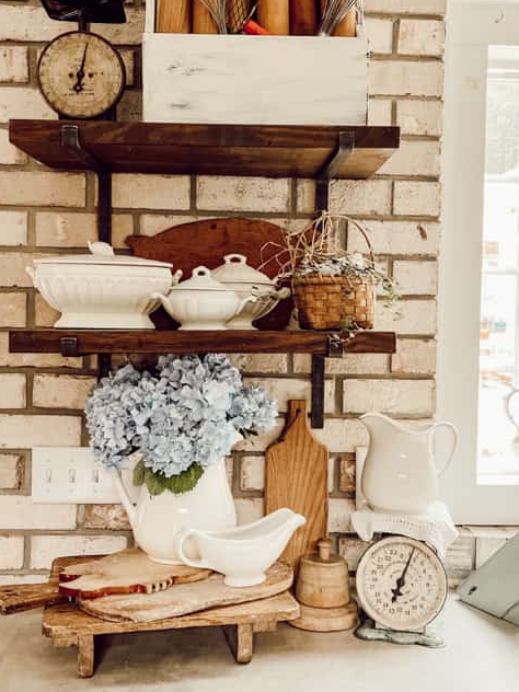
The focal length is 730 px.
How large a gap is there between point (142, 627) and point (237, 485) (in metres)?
0.45

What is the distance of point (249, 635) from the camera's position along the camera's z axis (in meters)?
1.22

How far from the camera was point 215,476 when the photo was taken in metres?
1.35

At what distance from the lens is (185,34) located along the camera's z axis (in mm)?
1295

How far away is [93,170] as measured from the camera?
149 cm

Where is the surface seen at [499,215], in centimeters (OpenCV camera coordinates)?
(58, -32, 175)

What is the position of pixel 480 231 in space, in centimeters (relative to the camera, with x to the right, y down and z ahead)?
(50, -26, 165)

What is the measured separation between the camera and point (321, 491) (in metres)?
1.54

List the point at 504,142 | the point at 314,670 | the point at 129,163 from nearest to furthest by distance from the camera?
the point at 314,670 < the point at 129,163 < the point at 504,142

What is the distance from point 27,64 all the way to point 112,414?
78 centimetres

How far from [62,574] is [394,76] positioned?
1.19 metres

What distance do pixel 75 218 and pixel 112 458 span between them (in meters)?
0.53

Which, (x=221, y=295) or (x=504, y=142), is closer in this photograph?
(x=221, y=295)

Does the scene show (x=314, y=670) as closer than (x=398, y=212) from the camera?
Yes

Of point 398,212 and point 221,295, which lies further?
point 398,212

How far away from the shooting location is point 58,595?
49.0 inches

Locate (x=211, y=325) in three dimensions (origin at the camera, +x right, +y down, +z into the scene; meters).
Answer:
(-0.08, -0.04, 1.31)

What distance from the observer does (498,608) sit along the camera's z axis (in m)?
1.43

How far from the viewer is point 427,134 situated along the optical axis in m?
1.55

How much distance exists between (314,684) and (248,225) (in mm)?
876

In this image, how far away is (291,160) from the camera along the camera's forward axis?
1.39 metres

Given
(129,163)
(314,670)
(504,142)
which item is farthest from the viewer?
(504,142)

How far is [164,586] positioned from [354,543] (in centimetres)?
49
